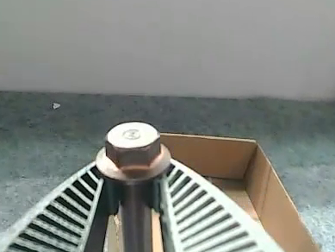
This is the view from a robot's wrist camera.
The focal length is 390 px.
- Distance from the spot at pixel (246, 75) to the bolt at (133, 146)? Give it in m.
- 0.486 meters
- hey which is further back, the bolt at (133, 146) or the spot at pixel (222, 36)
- the spot at pixel (222, 36)
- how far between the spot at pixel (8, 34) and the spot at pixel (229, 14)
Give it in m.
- 0.277 meters
